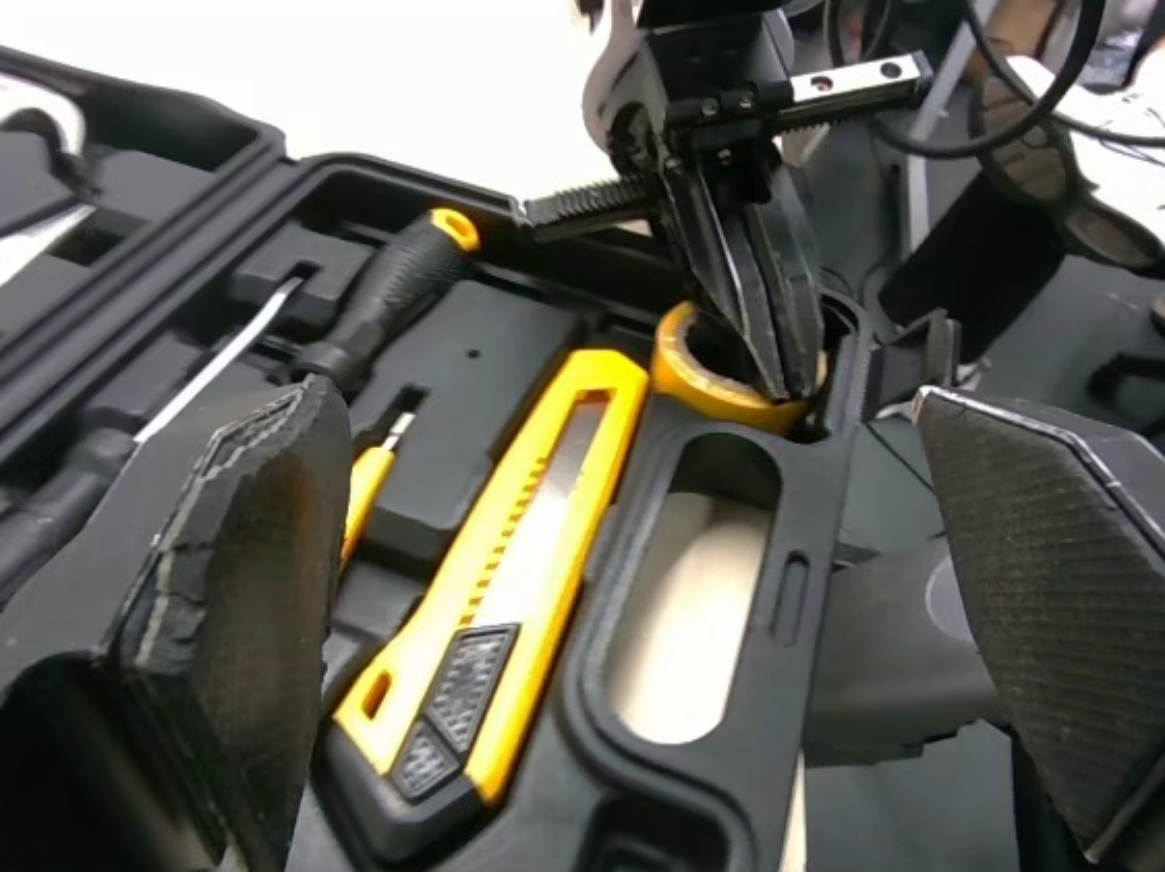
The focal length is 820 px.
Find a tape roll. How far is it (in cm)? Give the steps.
Position in the image: (678, 373)
Endpoints: (657, 333), (772, 431)
Apparent size = √((772 − 657)² + (431 − 333)²) = 151 px
Physical size ≈ 4.5 cm
Distance from the camera = focal length × physical size ÷ apparent size = 820 × 4.5 ÷ 151 = 24.4 cm
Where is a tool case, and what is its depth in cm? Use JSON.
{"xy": [94, 336], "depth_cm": 21.3}
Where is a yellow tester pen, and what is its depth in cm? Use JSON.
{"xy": [425, 734], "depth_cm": 17.3}
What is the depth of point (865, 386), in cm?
23.7
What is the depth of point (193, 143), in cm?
29.3
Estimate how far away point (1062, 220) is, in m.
0.94
